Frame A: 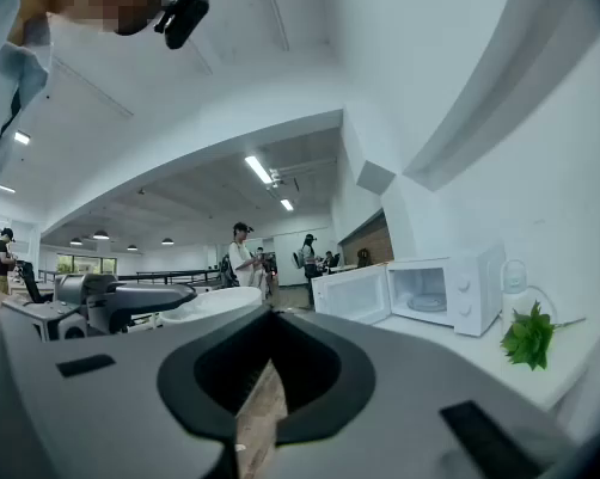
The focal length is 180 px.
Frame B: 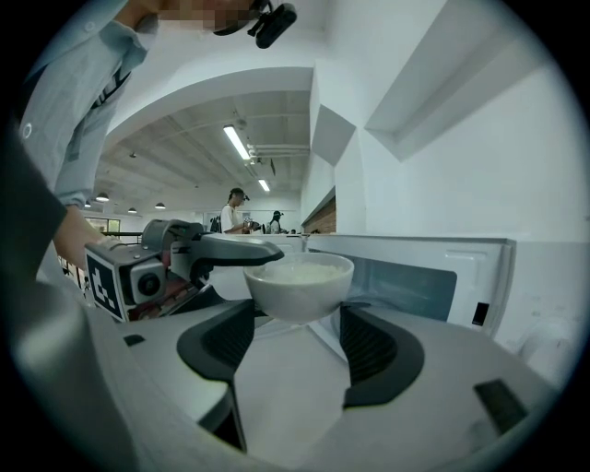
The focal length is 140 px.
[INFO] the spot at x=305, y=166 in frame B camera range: 3.14 m
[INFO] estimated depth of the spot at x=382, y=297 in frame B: 0.37 m
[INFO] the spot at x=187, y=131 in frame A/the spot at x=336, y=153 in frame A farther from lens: the spot at x=336, y=153 in frame A
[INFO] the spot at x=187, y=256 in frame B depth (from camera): 0.12 m
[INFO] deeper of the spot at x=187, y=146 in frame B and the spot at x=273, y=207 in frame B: the spot at x=273, y=207 in frame B
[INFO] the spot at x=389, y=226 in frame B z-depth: 0.46 m
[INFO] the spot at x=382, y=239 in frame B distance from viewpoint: 0.16 m
